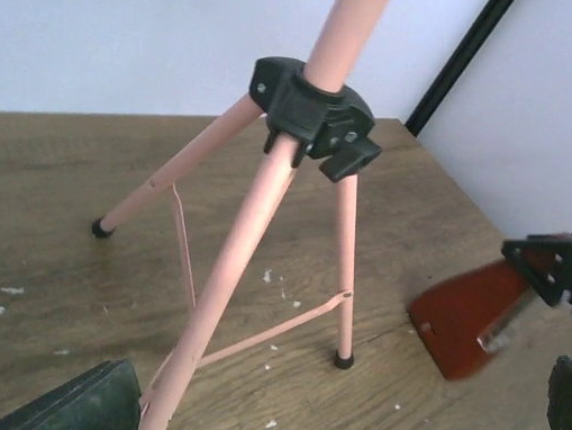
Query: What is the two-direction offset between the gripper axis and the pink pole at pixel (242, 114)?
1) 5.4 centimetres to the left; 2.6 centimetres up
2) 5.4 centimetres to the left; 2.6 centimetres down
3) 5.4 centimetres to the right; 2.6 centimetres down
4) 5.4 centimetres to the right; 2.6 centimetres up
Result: 1) 5.4 centimetres to the left; 2.6 centimetres up
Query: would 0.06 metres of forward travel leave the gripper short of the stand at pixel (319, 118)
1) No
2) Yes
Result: 2) Yes
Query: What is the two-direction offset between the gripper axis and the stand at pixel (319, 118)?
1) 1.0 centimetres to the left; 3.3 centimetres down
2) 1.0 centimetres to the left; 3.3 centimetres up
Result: 2) 1.0 centimetres to the left; 3.3 centimetres up
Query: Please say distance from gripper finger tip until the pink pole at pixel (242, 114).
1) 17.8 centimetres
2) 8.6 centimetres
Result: 1) 17.8 centimetres
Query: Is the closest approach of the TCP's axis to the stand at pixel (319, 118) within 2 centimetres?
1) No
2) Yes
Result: 1) No
